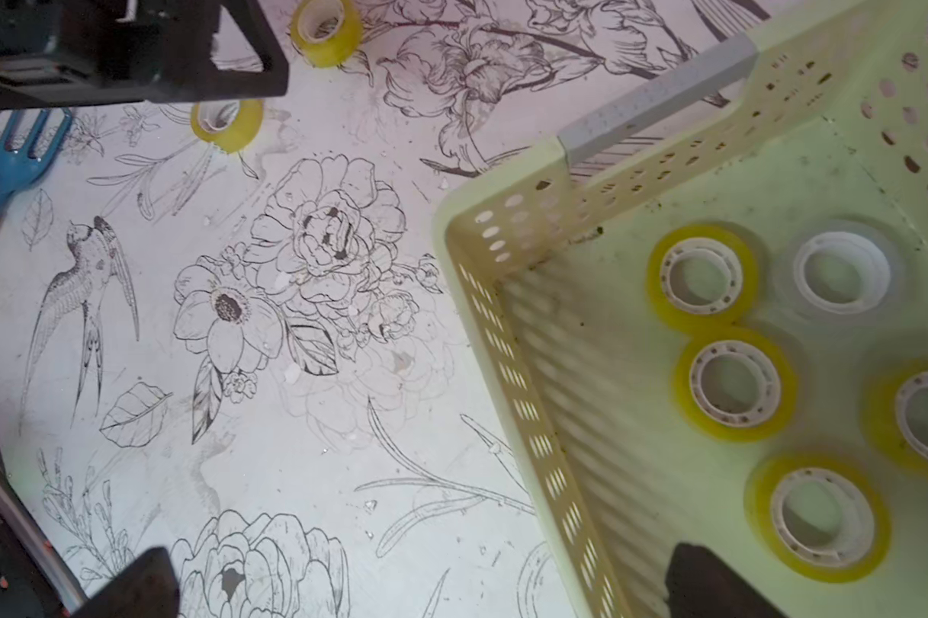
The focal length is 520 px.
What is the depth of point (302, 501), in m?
0.30
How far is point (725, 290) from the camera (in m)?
0.25
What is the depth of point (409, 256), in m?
0.31
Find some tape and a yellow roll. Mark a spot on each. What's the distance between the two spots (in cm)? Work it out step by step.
Tape: pixel (704, 246), depth: about 25.4 cm
Yellow roll: pixel (328, 20), depth: about 37.1 cm
Difference across the image: about 26.3 cm
Depth difference = 37.1 - 25.4 = 11.7 cm
Total distance = sqrt(difference across the image^2 + depth difference^2) = sqrt(26.3^2 + 11.7^2) = 28.8 cm
